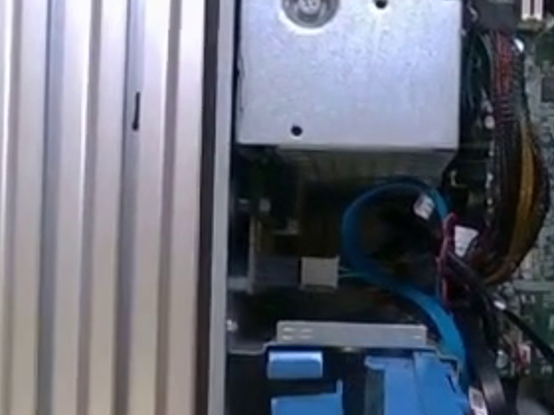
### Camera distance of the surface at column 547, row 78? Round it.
36 centimeters.

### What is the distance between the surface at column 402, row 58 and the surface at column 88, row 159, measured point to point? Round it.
22 centimeters.

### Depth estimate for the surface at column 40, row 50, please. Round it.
41 centimeters.

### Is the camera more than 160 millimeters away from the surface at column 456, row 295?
Yep.

